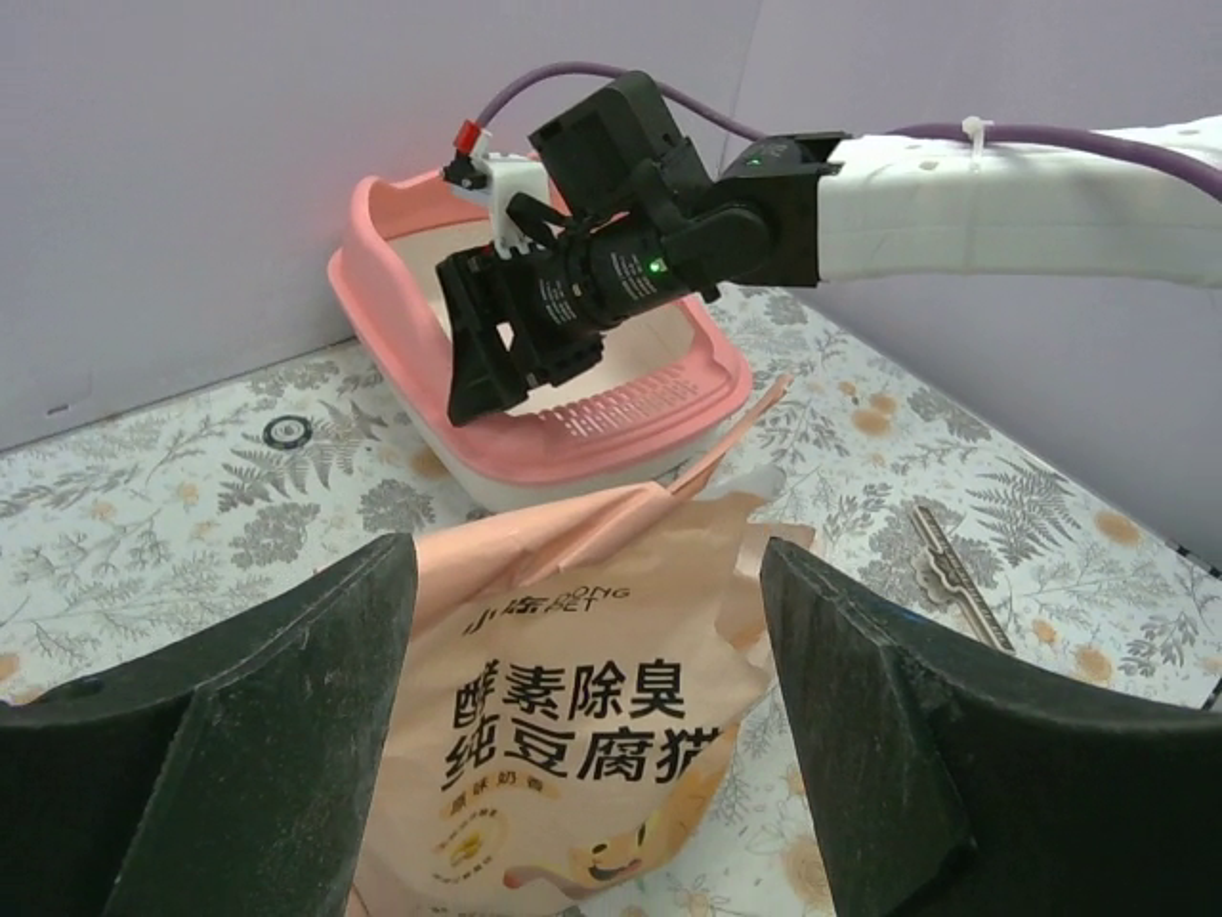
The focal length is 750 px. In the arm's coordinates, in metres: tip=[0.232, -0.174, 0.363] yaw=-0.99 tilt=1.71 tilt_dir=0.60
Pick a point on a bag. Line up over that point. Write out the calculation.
Bag: at (587, 667)
Where the gripper would land: below the image
Offset right in the image ≈ 0.017 m
Offset up in the image ≈ 0.061 m
Image right, in the arm's axes = (cos(yaw), sin(yaw)) = (cos(-0.99), sin(-0.99)) = (0.549, -0.836)
Image up, in the arm's axes = (-sin(yaw), cos(yaw)) = (0.836, 0.549)
Move = offset right · image right + offset up · image up = 0.017 · (0.549, -0.836) + 0.061 · (0.836, 0.549) = (0.060, 0.019) m
Goal = tip + move = (0.232, -0.174) + (0.060, 0.019) = (0.292, -0.155) m
Length of the move = √(0.060² + 0.019²) = 0.063 m
Lined up to begin with (within 0.02 m)? 0.063 ≥ 0.02, so no
